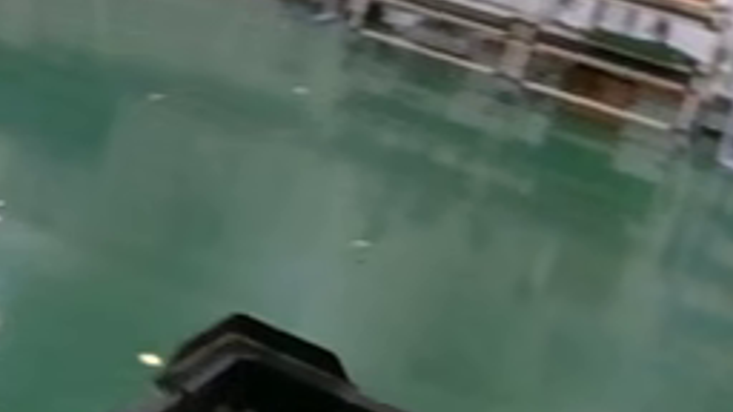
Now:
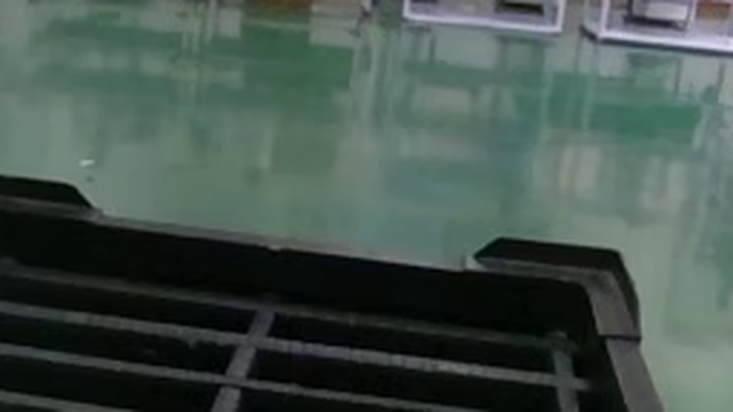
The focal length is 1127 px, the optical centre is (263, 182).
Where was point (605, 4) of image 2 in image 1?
out of view
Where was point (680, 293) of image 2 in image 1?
out of view
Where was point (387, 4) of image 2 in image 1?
[705, 144]
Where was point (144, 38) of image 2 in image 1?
[444, 126]
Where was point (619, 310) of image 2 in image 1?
out of view
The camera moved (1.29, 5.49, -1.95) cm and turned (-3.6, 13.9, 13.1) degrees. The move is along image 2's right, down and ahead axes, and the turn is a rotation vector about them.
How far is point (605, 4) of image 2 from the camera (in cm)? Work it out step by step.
Same point in image 1: out of view, so can't triangulate
Depth ≈ 578.3 cm
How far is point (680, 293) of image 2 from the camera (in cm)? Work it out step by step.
Same point in image 1: out of view, so can't triangulate
Depth ≈ 293.7 cm
